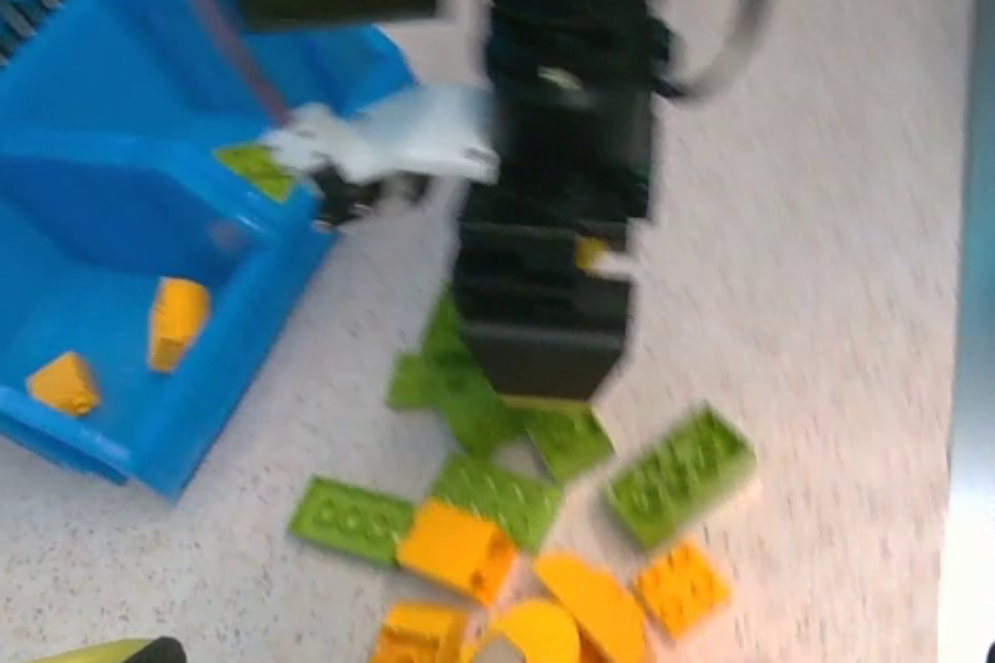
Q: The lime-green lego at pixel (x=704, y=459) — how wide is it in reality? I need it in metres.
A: 0.035 metres.
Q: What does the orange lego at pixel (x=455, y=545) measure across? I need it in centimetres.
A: 3.2 centimetres.
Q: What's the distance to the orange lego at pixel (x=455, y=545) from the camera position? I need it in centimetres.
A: 35.7 centimetres.
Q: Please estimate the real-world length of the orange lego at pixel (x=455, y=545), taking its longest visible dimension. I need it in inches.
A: 1.8 inches.
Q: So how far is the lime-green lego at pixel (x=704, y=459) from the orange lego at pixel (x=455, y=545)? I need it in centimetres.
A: 11.4 centimetres.
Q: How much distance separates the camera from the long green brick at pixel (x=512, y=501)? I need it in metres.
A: 0.386 metres.
